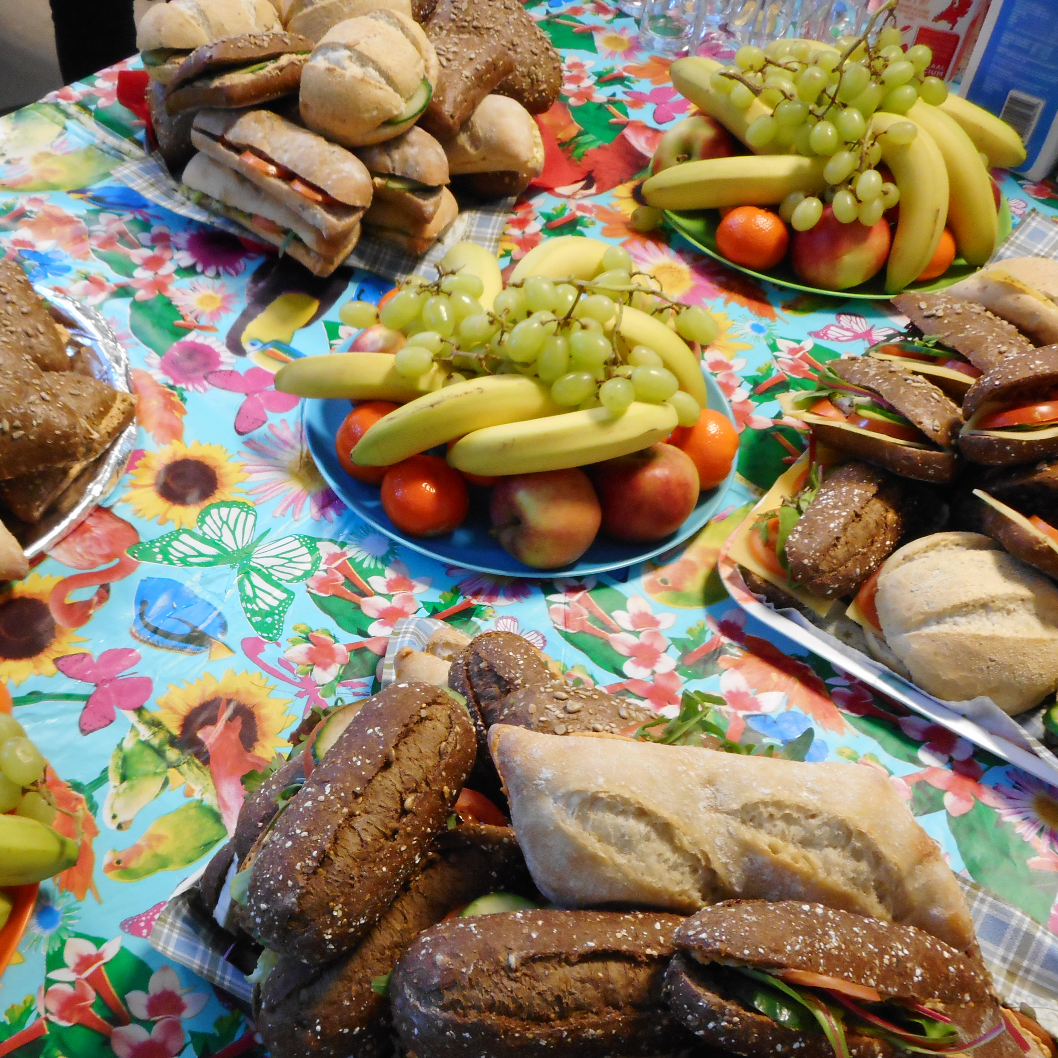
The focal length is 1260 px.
Query: How far do you reckon the bunch of green grapes at 545,332 is from the checkered cloth napkin at 363,255?
Result: 256 mm
Query: What is the distance between the blue fruit plate at 476,521 and the white bread roll at 720,829, measured point to point?
Result: 334 mm
Query: Which is more close to camera, the checkered cloth napkin at 363,255 or the bunch of green grapes at 545,332?
Result: The bunch of green grapes
Query: Depth to the white bread roll at 720,829, please.
Result: 469 mm
Query: distance from camera to the blue fruit plate at 476,521?
Result: 767 mm
